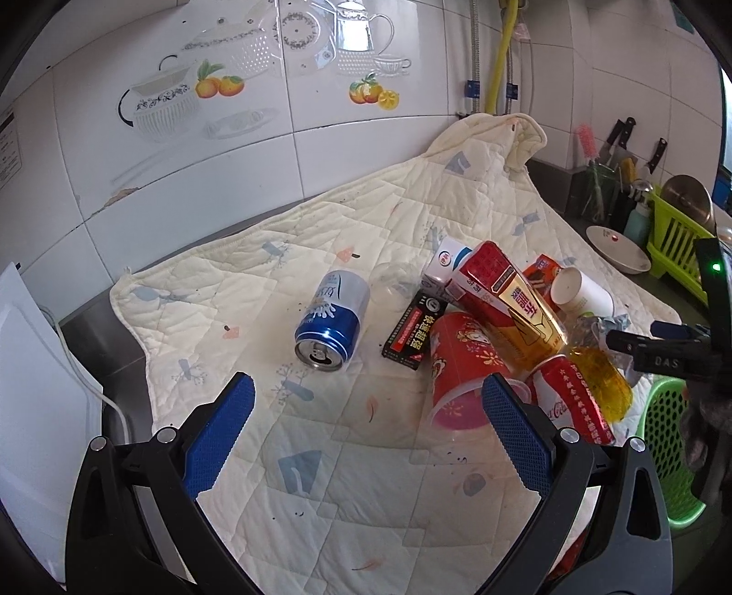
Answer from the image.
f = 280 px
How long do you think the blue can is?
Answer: 4.8 inches
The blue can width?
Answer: 2.5 inches
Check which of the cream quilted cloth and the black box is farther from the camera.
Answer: the black box
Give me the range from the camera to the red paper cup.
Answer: 8.2 inches
